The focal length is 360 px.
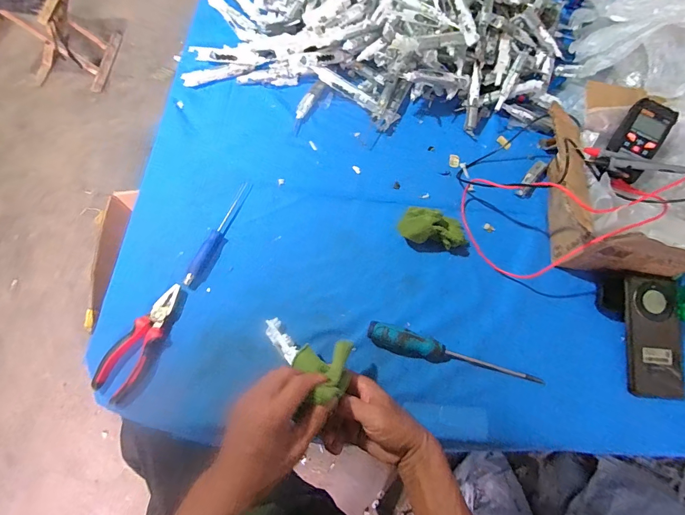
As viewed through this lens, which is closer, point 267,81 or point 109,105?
point 267,81

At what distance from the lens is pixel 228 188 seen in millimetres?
584

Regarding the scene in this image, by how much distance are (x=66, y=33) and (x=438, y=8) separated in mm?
1745

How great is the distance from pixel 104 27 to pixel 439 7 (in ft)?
5.331

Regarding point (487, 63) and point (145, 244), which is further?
point (487, 63)

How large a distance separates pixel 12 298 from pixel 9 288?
3.7 cm

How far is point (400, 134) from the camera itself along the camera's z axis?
0.646 m

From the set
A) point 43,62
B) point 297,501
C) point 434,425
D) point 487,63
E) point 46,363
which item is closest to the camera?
point 434,425

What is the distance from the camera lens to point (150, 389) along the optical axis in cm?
47.5

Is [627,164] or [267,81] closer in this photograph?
[627,164]

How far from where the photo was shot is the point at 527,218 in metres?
0.566

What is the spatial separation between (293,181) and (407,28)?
33.2 cm

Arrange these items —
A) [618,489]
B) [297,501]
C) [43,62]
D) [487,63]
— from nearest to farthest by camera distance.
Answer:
[297,501] → [487,63] → [618,489] → [43,62]

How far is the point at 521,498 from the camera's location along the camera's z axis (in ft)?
3.059

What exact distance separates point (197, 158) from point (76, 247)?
2.759ft

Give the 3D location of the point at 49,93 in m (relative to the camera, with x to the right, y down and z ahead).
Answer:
(-1.157, -0.645, 1.416)

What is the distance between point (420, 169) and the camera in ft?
2.040

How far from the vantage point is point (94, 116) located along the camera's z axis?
1.430m

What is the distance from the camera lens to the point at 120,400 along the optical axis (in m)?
0.463

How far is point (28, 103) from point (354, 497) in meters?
1.814

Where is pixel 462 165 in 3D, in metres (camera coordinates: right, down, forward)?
(0.207, -0.159, 0.621)

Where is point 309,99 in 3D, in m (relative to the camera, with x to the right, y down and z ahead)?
(-0.059, -0.283, 0.644)

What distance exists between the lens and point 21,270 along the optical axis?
1167 millimetres
